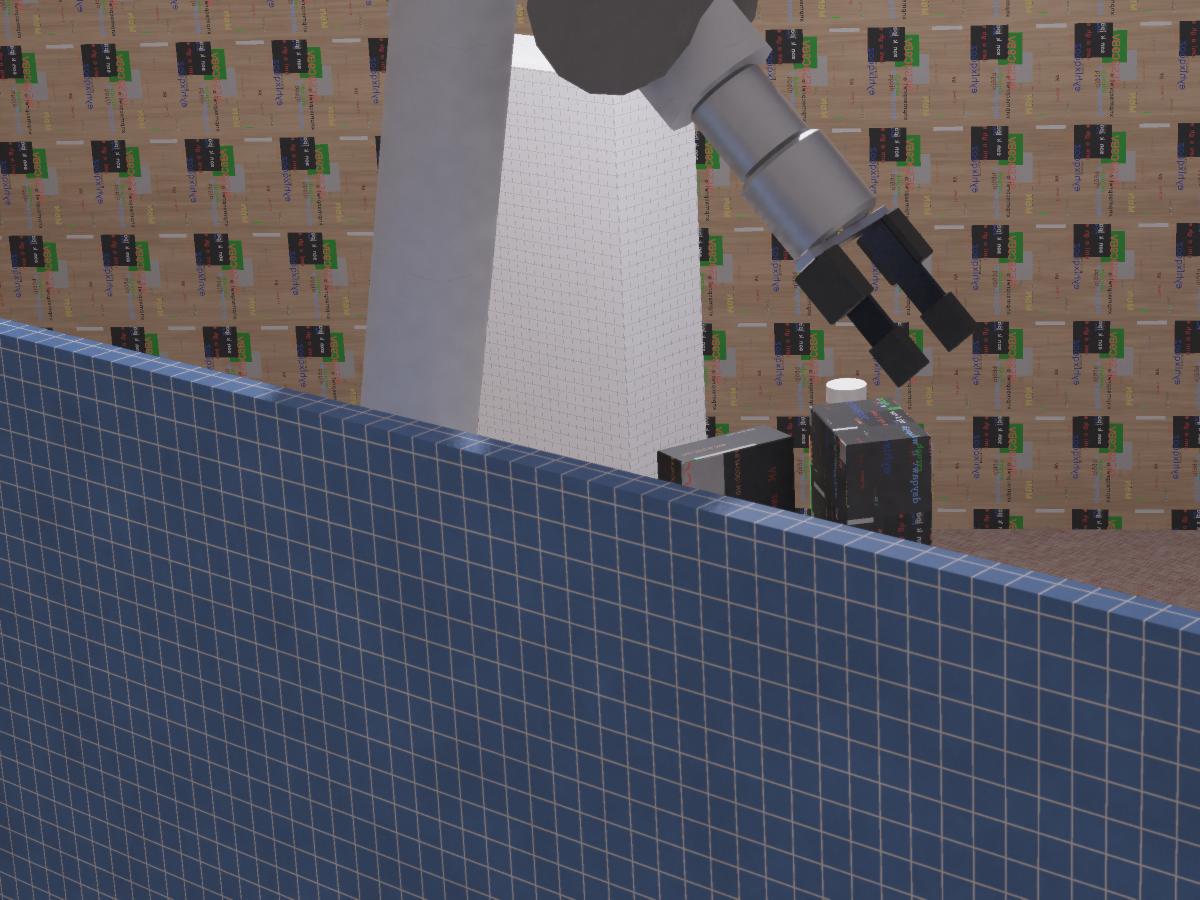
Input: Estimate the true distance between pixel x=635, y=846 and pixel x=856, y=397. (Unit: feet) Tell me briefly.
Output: Around 2.8 ft, point to point.
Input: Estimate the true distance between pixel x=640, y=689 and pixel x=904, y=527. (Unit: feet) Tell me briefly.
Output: Around 2.3 ft, point to point.
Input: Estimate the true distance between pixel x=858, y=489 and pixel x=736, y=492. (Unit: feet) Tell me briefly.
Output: Around 0.3 ft, point to point.
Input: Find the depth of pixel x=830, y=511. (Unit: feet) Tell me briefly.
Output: 6.6 ft from the camera.
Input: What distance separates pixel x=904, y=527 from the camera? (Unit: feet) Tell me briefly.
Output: It's 6.5 ft away.
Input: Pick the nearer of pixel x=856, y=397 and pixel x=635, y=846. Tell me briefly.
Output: Pixel x=635, y=846.
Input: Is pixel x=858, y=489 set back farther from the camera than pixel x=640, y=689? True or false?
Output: True.
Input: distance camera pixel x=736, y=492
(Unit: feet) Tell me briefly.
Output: 6.5 ft, roughly.
